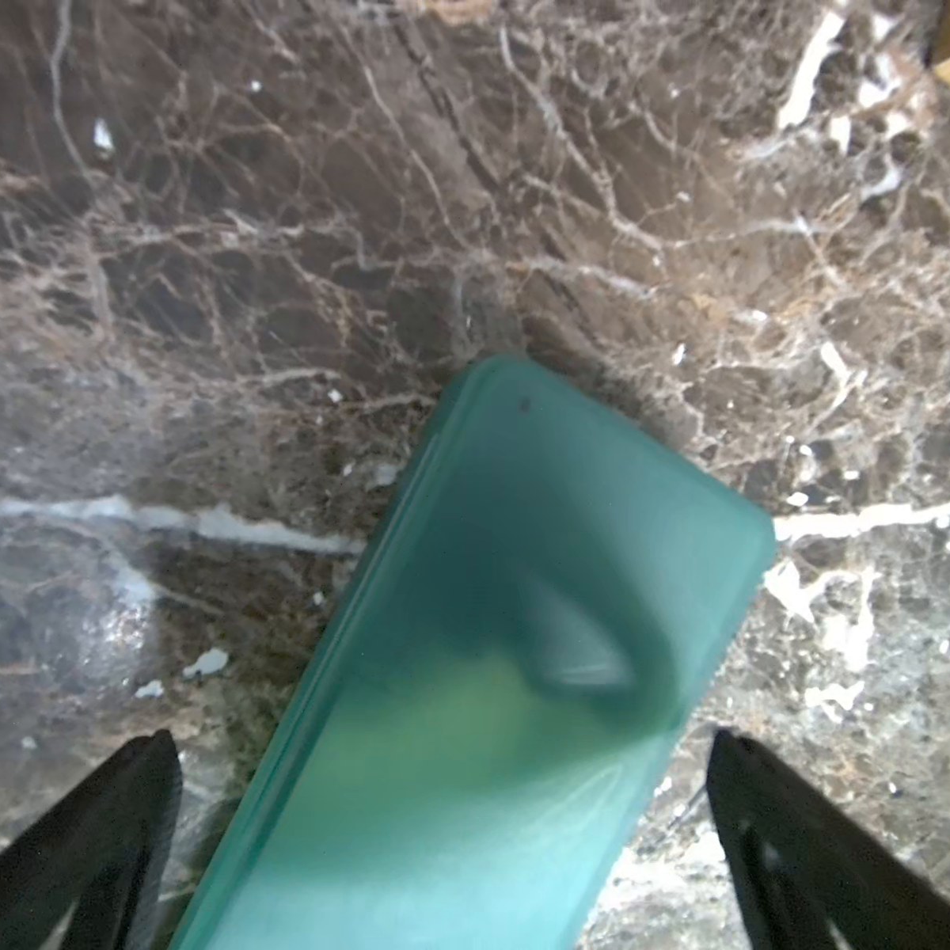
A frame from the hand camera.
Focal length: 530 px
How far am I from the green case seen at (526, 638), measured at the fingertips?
2.5 centimeters
